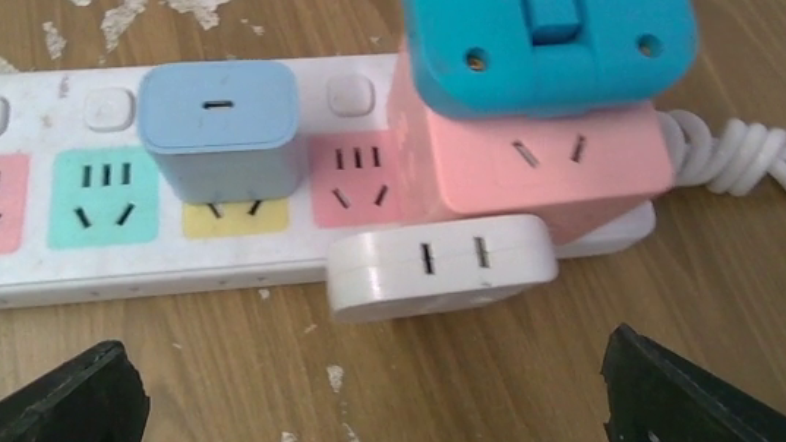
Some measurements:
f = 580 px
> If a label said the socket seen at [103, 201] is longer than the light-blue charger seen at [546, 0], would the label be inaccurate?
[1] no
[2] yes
[2] yes
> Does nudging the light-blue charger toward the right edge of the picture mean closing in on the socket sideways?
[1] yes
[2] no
[2] no
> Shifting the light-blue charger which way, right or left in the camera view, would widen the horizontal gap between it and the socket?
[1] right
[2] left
[1] right
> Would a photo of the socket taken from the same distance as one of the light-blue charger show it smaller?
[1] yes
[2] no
[1] yes
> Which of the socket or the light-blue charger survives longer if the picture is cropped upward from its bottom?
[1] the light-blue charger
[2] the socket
[1] the light-blue charger
